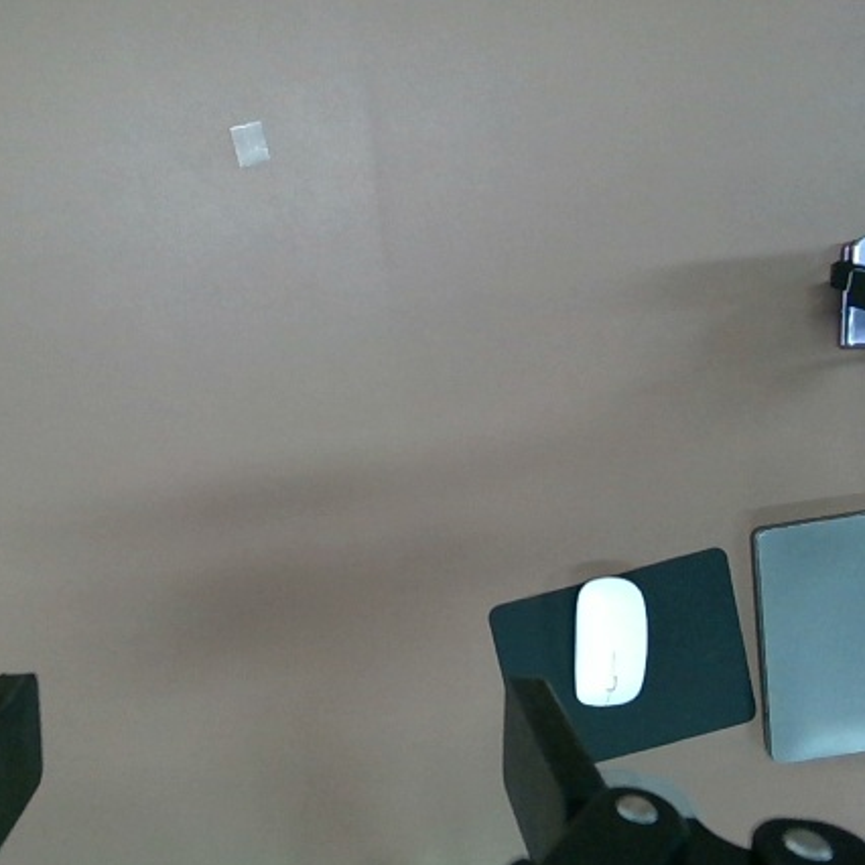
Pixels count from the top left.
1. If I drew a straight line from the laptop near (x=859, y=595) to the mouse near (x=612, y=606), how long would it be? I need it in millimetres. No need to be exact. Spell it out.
Two hundred sixteen millimetres
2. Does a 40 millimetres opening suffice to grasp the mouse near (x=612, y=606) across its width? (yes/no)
No
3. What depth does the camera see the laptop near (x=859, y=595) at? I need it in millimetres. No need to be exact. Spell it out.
Six hundred fifty-nine millimetres
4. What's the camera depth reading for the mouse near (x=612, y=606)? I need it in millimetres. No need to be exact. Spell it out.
Six hundred forty-five millimetres
